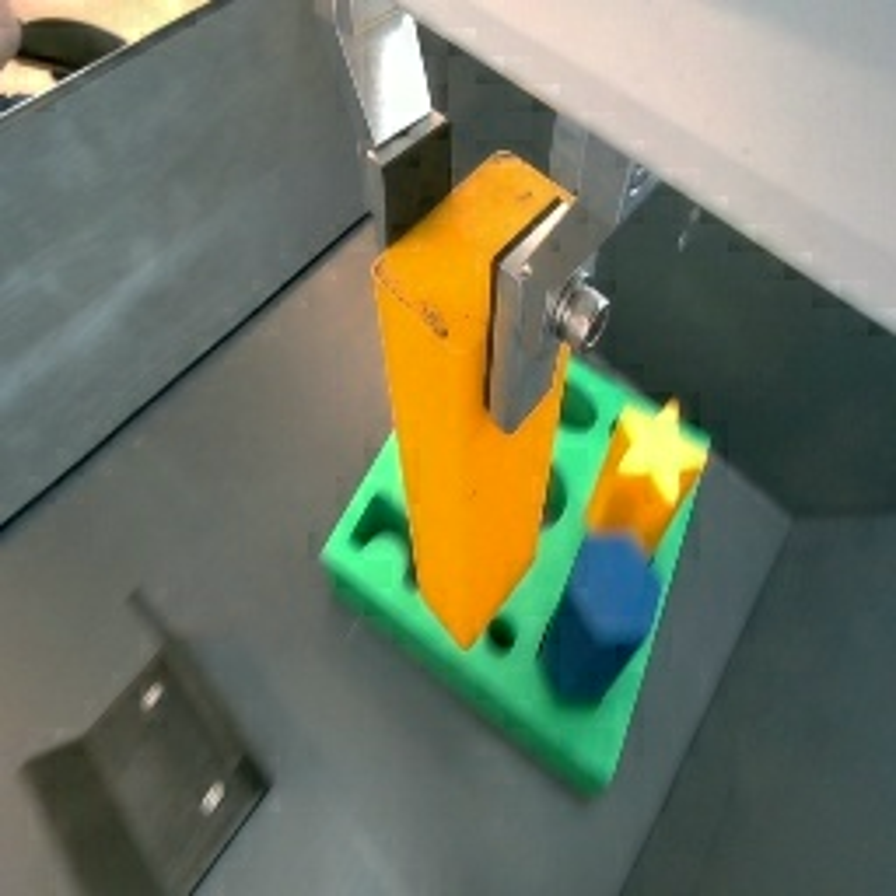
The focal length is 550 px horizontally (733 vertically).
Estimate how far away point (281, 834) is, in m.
0.372
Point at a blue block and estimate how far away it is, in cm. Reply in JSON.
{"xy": [610, 600], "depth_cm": 28.5}
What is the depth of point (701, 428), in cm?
50.3
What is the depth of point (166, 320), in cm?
52.2
